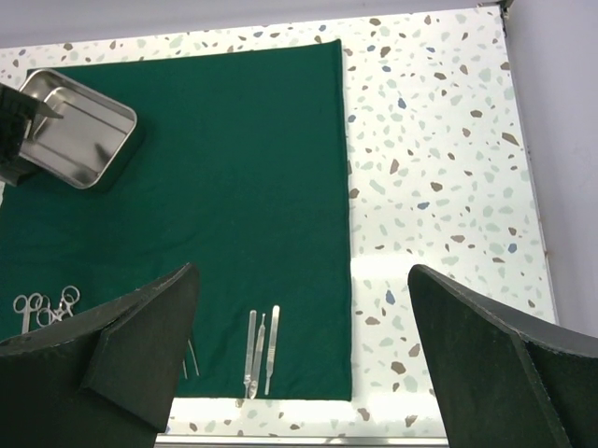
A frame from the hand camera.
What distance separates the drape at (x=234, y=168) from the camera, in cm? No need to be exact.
62 cm

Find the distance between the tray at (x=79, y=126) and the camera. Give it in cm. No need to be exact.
67 cm

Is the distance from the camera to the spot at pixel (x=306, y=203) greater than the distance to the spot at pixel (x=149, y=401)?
yes

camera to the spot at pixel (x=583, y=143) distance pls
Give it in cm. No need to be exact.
50 cm

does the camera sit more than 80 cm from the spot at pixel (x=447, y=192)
no

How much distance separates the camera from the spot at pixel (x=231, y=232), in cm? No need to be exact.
59 cm

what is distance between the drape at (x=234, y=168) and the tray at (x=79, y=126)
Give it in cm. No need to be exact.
31 cm

